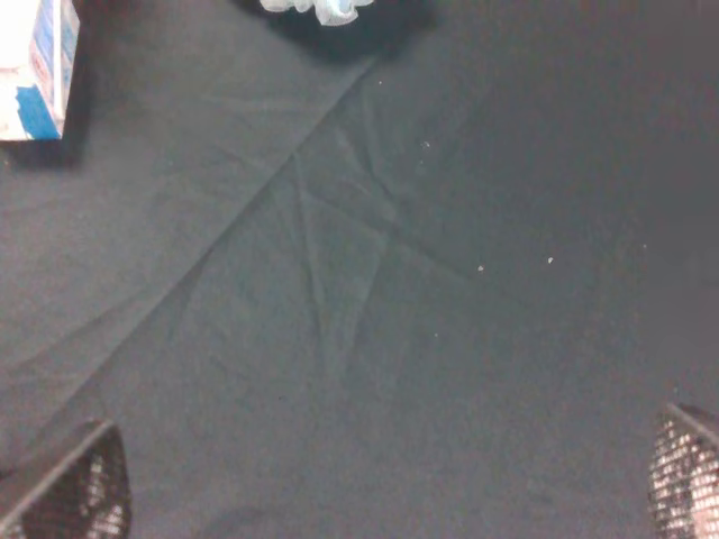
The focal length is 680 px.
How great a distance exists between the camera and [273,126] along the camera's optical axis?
1.443ft

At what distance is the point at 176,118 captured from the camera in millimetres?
439

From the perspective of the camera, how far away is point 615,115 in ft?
1.505

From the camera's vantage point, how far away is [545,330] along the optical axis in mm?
376

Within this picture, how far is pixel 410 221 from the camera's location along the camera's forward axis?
40.8 cm

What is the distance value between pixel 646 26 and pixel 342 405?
1.197 feet

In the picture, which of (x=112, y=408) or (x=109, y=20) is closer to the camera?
(x=112, y=408)

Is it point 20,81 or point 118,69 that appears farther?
point 118,69

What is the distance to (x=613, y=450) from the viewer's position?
1.128 feet

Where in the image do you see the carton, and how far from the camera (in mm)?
(39, 67), 401 mm

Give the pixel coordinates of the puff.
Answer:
(336, 12)

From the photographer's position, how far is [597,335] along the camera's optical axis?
37.6 cm

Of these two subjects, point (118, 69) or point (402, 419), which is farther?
point (118, 69)

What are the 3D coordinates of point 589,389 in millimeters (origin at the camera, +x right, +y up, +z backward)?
(119, -62, -360)

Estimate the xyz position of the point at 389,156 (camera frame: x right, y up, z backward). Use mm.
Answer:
(17, 72, -432)

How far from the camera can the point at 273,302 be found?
1.232 ft

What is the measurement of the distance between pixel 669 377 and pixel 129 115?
13.96 inches

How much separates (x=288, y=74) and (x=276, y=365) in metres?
0.211

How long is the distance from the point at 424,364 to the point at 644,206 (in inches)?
6.95
